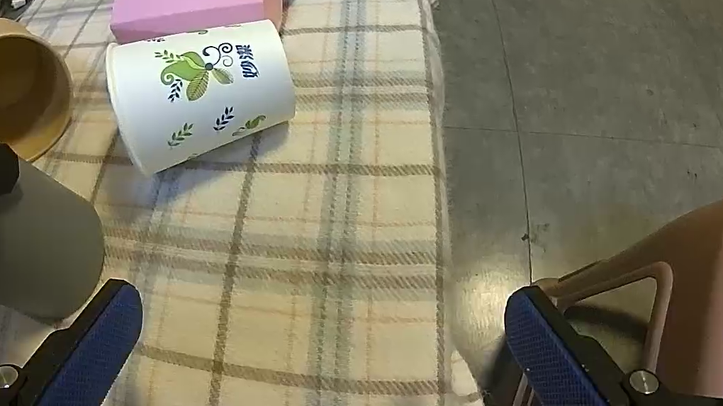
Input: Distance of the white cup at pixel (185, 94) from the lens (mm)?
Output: roughly 183 mm
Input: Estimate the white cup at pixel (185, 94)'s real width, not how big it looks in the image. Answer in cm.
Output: roughly 5.7 cm
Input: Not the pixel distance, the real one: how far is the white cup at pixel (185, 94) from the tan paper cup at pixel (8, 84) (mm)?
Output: roughly 205 mm
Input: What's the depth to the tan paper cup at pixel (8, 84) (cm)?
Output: roughly 26.9 cm
